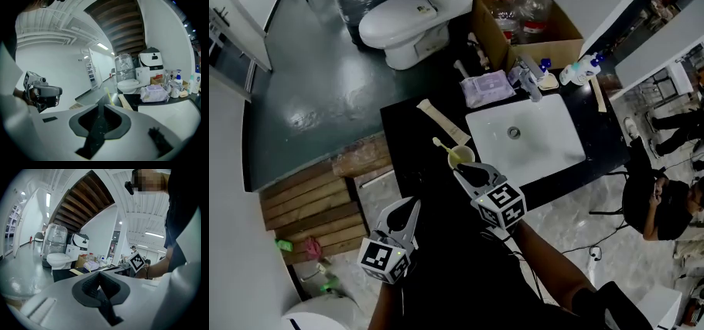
Q1. How far is the black counter at pixel (x=138, y=101) from where the picture was taken, in meters? Digits only.
A1. 0.24

Q2. Between the point at (x=68, y=43) and the pale tube at pixel (x=125, y=102), which is further from where the shot was taken?
A2. point at (x=68, y=43)

Q3. Pick the farther one: the point at (x=58, y=71) or the point at (x=100, y=58).
A3. point at (x=100, y=58)

Q4. What distance is there between the black counter at pixel (x=138, y=101) and the point at (x=100, y=58), in meters? Digits only.
A4. 3.52

